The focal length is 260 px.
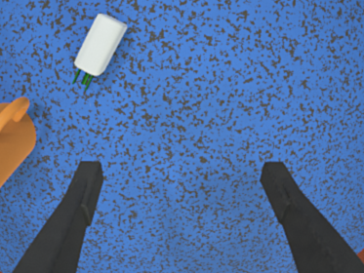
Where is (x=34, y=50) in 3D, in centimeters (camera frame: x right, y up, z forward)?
(-14.3, 8.5, 21.9)

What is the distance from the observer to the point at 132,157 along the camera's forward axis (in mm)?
275

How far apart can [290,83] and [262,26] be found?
6.6cm

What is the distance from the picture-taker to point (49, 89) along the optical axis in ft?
0.776

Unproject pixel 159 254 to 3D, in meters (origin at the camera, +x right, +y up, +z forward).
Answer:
(-0.029, -0.164, 0.340)

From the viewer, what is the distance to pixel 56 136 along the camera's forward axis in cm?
25.8

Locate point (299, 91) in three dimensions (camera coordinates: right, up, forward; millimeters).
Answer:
(125, 48, 258)

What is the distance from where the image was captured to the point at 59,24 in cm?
21.2

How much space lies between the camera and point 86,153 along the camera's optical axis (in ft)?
0.882

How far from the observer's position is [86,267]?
347mm

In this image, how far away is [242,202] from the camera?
0.311m

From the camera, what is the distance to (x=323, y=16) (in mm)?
226

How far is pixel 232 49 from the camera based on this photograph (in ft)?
0.775
